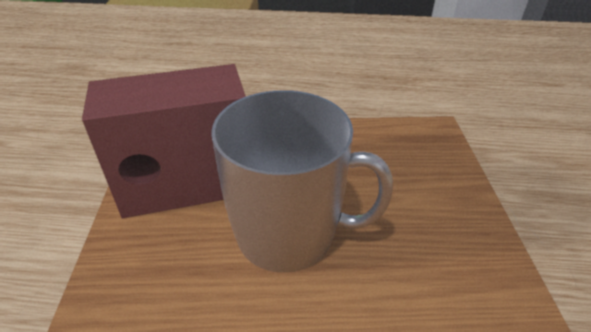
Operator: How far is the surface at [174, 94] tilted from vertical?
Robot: 90°.
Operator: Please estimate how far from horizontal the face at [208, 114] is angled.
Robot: 90°.
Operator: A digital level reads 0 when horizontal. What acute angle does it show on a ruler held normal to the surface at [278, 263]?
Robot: 8°.
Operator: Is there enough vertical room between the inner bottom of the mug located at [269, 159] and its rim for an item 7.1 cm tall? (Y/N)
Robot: Y.
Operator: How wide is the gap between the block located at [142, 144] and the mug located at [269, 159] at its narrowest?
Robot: 0.5 cm.
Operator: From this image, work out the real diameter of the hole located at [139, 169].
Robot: 3.2 cm.
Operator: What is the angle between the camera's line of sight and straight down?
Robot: 48°.
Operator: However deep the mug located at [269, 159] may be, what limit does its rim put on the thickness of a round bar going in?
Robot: 8.9 cm.
